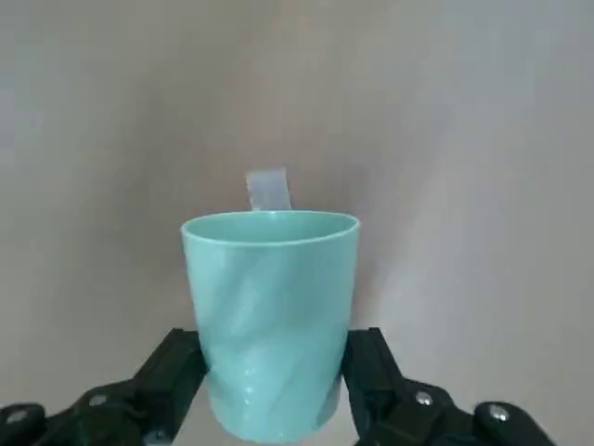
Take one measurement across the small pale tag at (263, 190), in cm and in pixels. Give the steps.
Physical size ≈ 3.0 cm
Edge pixels: (248, 192), (287, 188)
Apparent size = √((287 − 248)² + (192 − 188)²) = 39 px
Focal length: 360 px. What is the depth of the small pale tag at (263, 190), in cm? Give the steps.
Distance = focal length × physical size / apparent size = 360 × 3.0 / 39 = 27.7 cm
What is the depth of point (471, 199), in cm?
25.8
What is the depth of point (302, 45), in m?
0.27
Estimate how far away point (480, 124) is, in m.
0.26
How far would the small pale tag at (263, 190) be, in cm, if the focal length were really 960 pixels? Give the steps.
Distance = focal length × physical size / apparent size = 960 × 3.0 / 39 = 73.8 cm
